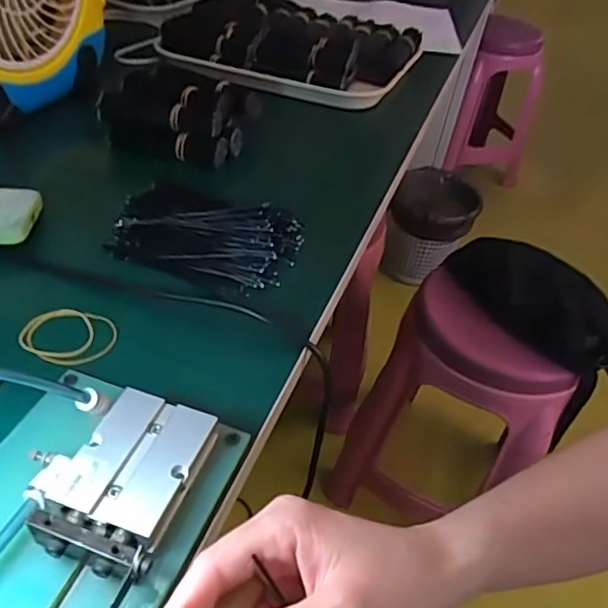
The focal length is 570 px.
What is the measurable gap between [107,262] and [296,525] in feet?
0.94

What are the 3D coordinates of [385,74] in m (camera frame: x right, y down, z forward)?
(0.094, -0.267, 0.728)

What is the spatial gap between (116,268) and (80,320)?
0.195 feet

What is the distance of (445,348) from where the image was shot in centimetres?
84.2

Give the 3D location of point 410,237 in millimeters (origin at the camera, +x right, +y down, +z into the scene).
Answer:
(273, -163, 1538)

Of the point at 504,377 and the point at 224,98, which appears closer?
the point at 224,98

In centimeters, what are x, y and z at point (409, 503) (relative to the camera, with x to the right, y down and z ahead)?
(18.8, 35.8, 99.0)

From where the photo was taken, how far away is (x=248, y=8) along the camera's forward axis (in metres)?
0.79

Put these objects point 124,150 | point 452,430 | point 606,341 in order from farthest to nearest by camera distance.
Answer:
1. point 452,430
2. point 606,341
3. point 124,150

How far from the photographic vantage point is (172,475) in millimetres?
261

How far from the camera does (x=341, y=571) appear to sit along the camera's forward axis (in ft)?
0.67

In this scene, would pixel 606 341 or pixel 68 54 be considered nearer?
pixel 68 54

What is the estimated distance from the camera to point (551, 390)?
0.82 meters

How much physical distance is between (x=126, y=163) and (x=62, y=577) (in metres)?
0.41

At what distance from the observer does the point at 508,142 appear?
2.21 metres

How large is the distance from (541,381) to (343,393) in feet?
1.55

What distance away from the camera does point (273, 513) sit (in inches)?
8.58

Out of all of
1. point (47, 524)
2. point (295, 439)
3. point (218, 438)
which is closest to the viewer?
point (47, 524)

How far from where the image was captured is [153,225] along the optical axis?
43.7cm

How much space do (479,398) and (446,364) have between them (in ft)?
0.22

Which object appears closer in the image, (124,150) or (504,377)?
(124,150)

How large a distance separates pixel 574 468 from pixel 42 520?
270 mm

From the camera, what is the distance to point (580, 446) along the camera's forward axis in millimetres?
336
